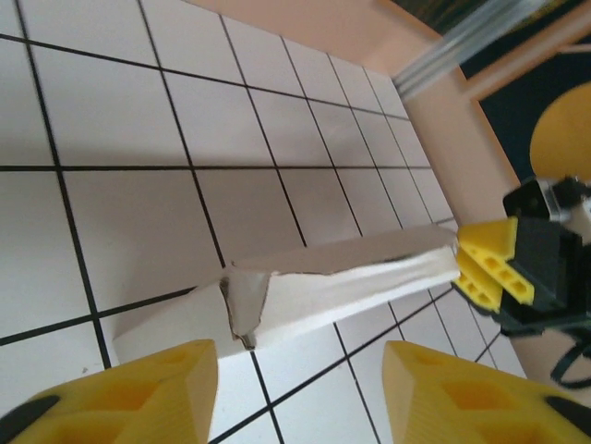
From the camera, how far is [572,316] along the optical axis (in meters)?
0.24

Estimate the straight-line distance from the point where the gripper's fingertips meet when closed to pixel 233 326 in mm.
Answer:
58

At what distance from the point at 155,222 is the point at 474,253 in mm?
231

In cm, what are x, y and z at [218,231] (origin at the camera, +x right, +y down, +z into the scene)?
(-6.2, 0.6, 30.3)

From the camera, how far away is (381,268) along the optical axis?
194 millimetres

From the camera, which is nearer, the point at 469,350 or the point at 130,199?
the point at 130,199

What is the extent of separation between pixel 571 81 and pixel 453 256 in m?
0.49

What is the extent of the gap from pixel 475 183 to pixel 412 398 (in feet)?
2.20

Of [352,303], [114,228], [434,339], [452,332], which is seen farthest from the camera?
[452,332]

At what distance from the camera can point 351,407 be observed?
326 millimetres

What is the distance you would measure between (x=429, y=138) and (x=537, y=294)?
516 millimetres

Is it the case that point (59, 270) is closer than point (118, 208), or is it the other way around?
point (59, 270)

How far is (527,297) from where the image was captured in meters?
0.25

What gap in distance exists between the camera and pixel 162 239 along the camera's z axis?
268mm

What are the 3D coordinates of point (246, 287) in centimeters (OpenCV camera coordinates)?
(-1.9, 2.5, 14.5)

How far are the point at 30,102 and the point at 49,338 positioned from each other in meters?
0.15

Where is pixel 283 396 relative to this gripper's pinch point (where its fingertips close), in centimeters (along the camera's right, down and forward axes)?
(-0.9, 10.0, 19.1)

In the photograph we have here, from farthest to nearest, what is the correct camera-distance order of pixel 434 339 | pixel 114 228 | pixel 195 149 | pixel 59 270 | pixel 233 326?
pixel 434 339 → pixel 195 149 → pixel 114 228 → pixel 59 270 → pixel 233 326

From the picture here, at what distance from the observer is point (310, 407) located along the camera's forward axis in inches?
11.68

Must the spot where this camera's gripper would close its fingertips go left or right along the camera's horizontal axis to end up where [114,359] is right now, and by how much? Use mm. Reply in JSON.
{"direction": "left", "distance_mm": 109}

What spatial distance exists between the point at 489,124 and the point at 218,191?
537mm

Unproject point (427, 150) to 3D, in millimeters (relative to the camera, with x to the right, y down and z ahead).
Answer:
(254, -140, 694)

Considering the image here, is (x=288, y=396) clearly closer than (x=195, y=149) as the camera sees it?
Yes

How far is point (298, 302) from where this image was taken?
152 mm

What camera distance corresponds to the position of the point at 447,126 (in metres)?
0.68

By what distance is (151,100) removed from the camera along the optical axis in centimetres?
30.8

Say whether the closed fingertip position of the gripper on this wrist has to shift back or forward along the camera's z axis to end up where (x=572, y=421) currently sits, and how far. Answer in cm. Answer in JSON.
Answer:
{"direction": "back", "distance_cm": 3.8}
